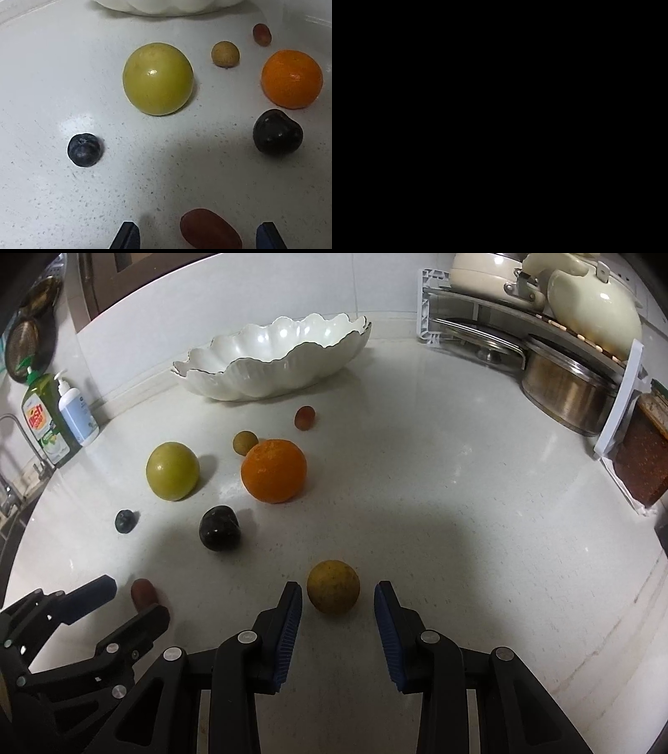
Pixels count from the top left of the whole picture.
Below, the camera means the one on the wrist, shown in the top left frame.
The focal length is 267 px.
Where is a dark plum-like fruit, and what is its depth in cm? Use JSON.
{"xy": [276, 131], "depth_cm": 14.8}
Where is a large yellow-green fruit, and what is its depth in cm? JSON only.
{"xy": [158, 79], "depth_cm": 15.7}
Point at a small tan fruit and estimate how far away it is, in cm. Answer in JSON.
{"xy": [225, 54], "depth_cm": 20.4}
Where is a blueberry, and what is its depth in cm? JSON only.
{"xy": [85, 149], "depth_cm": 15.3}
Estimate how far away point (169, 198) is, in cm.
14.8
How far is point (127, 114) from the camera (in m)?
0.18
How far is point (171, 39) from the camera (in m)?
0.25
